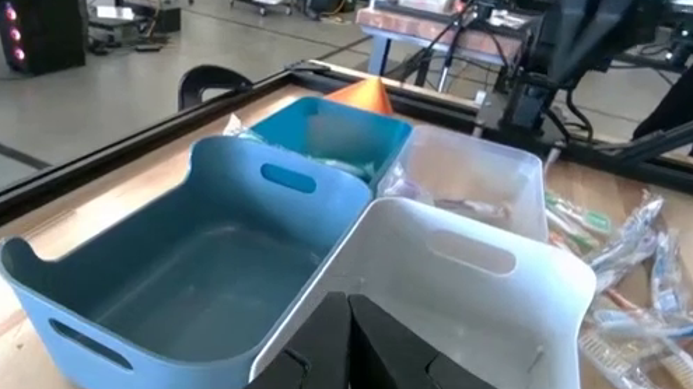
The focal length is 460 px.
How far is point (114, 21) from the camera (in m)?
3.779
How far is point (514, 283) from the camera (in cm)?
29.4
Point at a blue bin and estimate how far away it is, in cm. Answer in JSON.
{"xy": [156, 307], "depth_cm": 30.2}
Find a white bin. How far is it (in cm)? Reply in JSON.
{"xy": [455, 164], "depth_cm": 48.8}
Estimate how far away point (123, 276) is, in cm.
30.3
